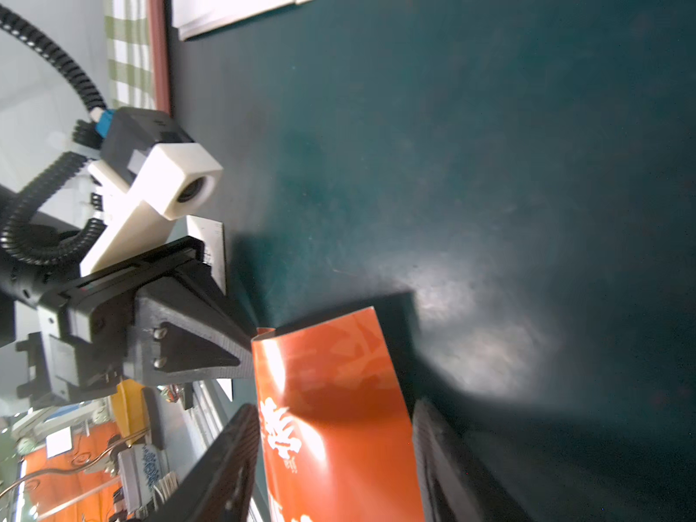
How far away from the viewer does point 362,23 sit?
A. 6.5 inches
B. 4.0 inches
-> B
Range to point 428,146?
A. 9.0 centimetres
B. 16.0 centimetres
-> A
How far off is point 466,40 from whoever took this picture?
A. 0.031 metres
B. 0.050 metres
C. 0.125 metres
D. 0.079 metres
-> D
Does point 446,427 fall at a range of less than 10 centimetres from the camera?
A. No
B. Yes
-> B
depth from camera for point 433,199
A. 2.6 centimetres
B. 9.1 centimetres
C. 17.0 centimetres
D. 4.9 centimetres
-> B
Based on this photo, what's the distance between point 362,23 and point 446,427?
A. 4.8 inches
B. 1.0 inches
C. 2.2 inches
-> A
